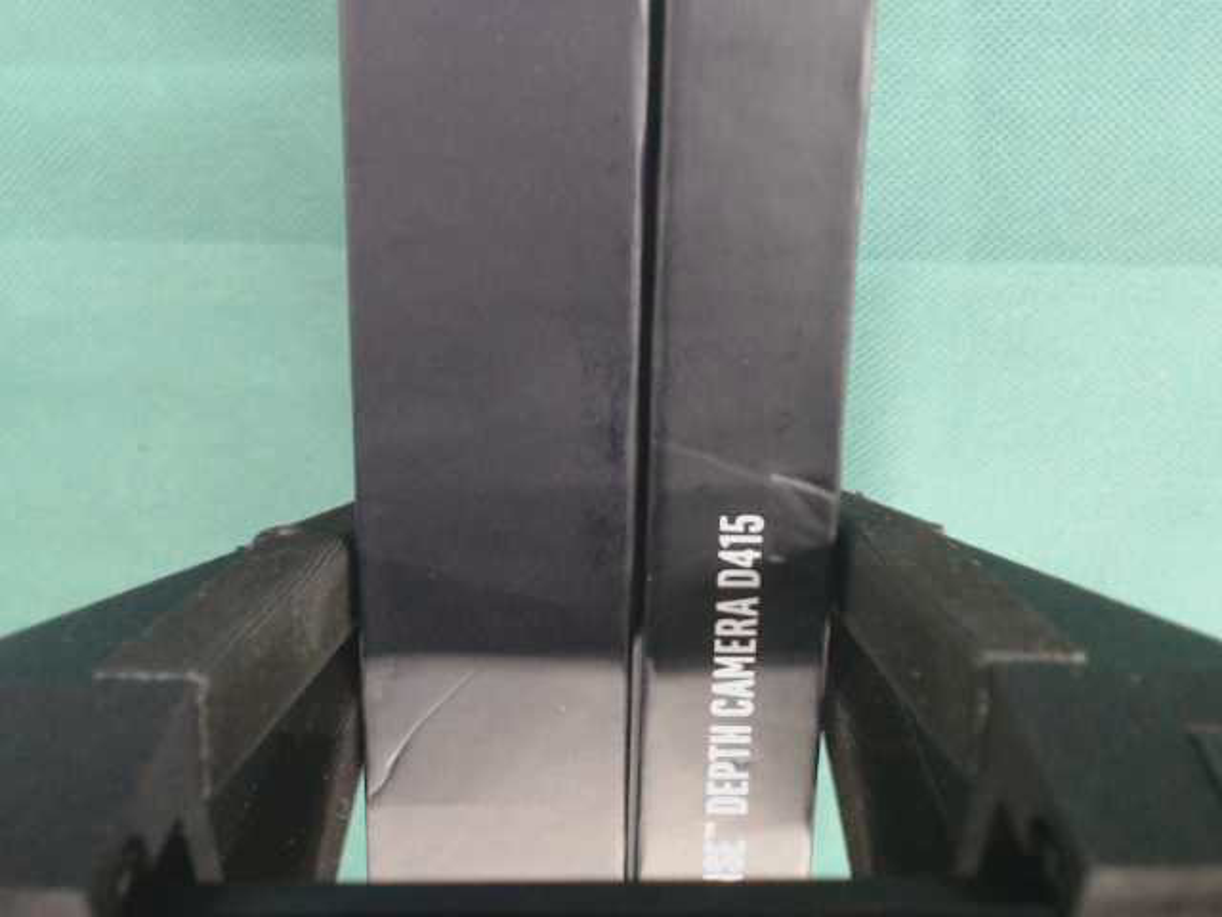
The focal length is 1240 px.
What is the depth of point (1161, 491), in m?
0.247
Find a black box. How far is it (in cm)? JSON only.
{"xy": [766, 77], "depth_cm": 10.2}
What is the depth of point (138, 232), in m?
0.244
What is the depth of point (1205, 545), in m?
0.250
